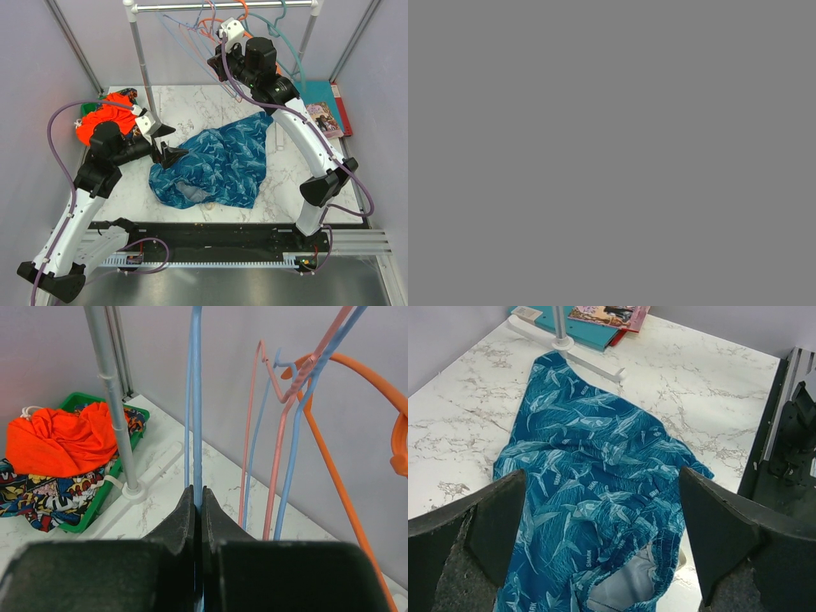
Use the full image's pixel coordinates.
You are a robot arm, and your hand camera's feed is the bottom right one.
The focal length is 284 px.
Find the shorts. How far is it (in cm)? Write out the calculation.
Location: (586, 460)
Edges: (493, 469), (680, 542)
Apparent size = sqrt((680 - 493)^2 + (542 - 469)^2) = 201 px
True size: about 32.7 cm
Depth = focal length * true size / apparent size = 284 * 32.7 / 201 = 46.2 cm
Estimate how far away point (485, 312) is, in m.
0.729
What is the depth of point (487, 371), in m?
0.673
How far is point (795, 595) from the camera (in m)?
0.062
